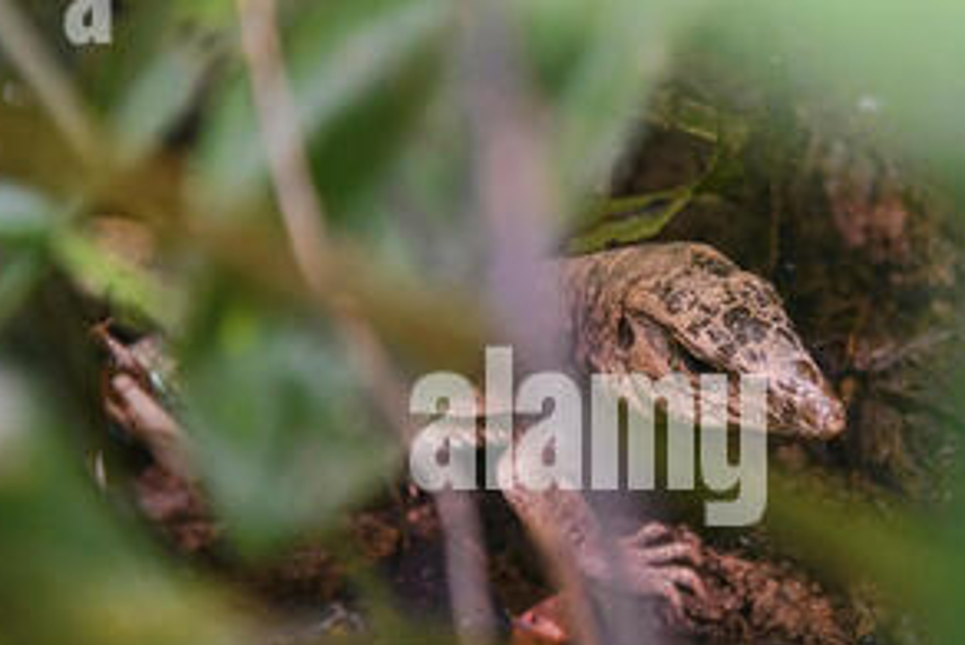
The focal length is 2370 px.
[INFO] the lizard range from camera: 55.2 cm
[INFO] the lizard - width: 7.7 cm
